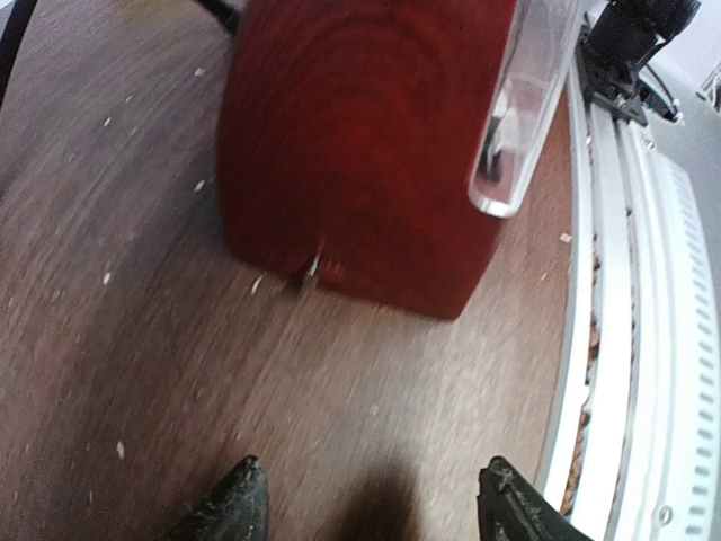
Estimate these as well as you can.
[INFO] the surface at (587,147) or the surface at (290,145) in front: the surface at (290,145)
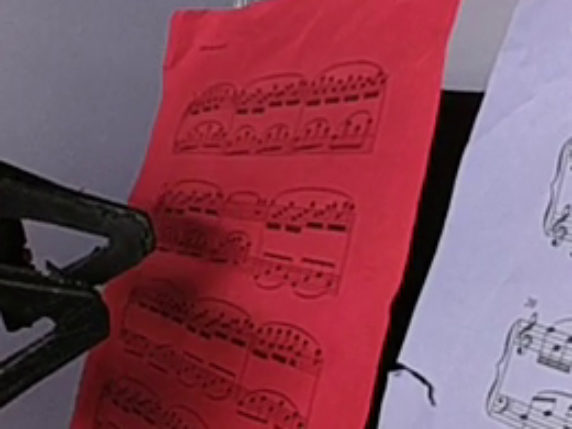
[INFO] the surface at (122,196) or the surface at (280,317) in front: the surface at (280,317)
